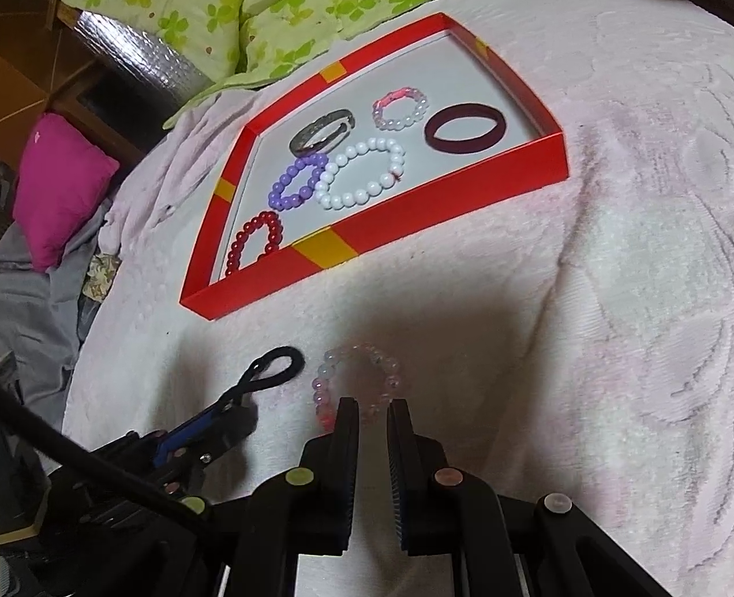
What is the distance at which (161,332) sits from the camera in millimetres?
321

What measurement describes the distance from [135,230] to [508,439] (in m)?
0.744

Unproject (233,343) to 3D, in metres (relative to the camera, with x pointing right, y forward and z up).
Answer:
(-0.092, 0.233, -0.031)

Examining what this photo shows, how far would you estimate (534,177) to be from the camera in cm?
15.3

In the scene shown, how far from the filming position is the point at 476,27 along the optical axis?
0.285m

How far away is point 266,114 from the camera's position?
0.372m

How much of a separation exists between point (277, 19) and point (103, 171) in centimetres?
54.5

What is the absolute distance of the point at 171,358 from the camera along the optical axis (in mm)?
284

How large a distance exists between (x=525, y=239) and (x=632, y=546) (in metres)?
0.138

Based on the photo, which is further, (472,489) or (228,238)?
(228,238)

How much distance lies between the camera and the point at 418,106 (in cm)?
23.3

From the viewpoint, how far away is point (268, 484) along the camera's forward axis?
7.4cm

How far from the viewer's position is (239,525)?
6.3 centimetres

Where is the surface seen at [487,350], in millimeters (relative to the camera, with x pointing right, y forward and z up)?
(49, 137, -21)

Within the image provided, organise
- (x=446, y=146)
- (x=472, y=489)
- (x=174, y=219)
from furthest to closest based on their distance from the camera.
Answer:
(x=174, y=219), (x=446, y=146), (x=472, y=489)

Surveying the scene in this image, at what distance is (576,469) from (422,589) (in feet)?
0.250

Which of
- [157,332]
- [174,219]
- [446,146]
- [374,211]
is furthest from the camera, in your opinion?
[174,219]

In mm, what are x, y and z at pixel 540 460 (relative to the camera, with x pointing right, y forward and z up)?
(62, 106, -57)

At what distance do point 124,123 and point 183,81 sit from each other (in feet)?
0.709

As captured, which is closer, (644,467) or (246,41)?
(644,467)

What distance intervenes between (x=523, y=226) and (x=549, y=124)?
2.27 inches

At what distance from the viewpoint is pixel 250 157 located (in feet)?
1.196

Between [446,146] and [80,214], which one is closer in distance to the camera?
[446,146]
